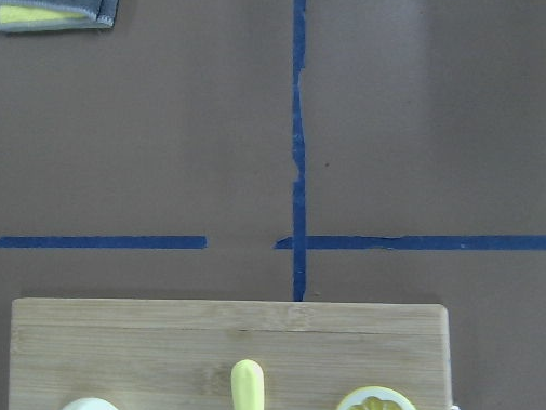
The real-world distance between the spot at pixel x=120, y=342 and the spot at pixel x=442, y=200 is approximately 26 centimeters.
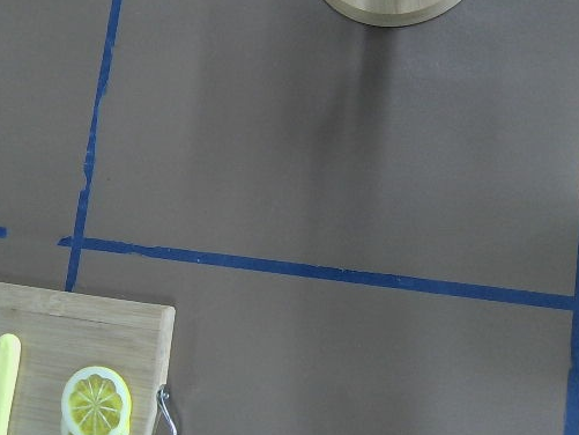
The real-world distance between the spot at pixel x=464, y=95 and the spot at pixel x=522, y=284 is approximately 15 centimeters.
